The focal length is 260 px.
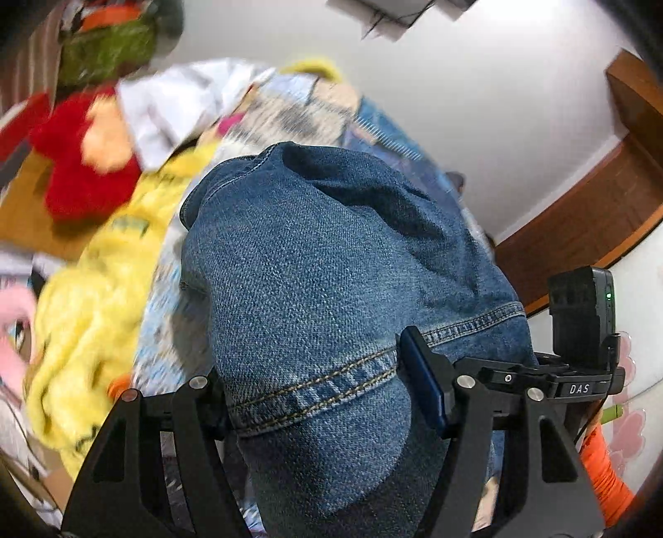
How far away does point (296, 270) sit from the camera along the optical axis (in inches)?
4.09

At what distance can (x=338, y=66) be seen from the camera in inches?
41.80

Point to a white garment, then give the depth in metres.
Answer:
(165, 107), 0.324 metres

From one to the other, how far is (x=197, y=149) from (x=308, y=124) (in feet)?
0.874

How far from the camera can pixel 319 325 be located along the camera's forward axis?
93mm

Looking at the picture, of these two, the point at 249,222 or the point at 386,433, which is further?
the point at 249,222

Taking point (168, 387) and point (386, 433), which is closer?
point (386, 433)

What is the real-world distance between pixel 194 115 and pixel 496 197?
217.3 cm

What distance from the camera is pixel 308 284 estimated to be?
101 mm

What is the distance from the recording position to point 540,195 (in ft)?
5.444

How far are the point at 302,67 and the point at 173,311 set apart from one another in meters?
1.380

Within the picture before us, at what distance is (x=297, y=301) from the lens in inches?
3.81

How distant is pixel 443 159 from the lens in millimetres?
1543

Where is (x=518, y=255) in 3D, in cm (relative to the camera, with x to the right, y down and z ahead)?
(169.8, -10.1, 186.8)

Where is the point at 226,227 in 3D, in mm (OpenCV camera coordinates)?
(-51, -19, 116)

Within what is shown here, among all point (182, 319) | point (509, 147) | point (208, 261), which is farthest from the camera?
point (509, 147)

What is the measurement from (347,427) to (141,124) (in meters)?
0.485

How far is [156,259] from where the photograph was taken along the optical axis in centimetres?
22.1
